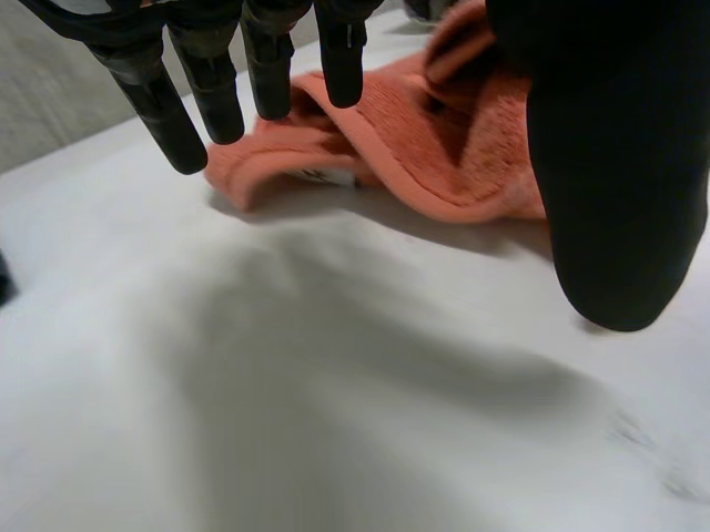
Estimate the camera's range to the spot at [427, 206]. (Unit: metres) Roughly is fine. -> 0.27 metres.
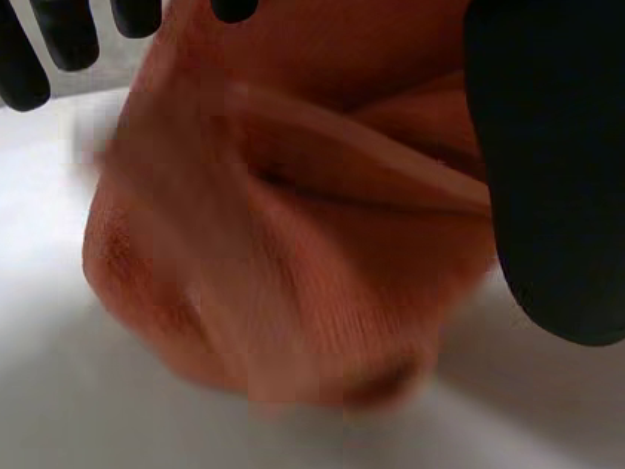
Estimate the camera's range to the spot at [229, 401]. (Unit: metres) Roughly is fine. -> 0.24 metres.
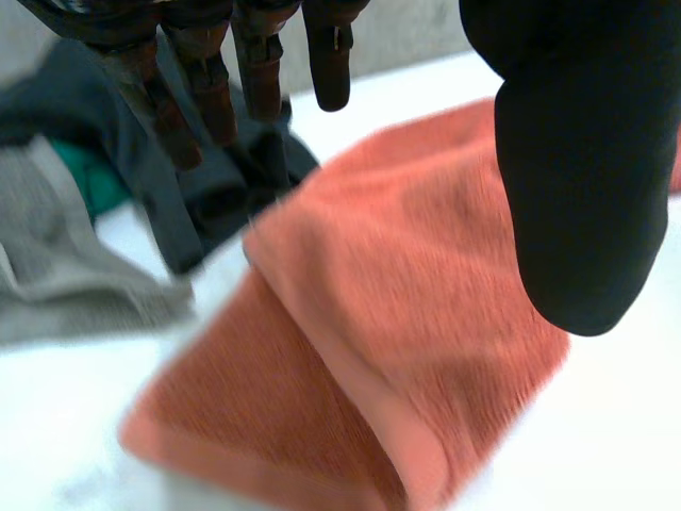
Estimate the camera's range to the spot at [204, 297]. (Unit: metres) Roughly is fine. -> 0.27 metres.
